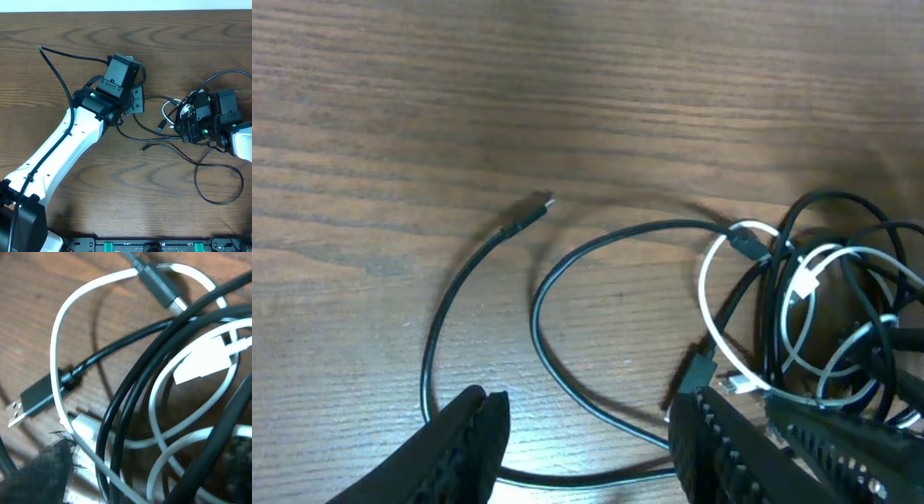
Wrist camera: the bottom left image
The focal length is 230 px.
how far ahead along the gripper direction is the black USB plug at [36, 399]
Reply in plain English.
The approach-axis offset between the TCP and the black USB plug at [36, 399] is 3.6 cm.
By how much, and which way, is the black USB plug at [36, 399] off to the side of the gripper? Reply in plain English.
With respect to the gripper tips, the lateral displacement of the black USB plug at [36, 399] is 6.0 cm to the left.
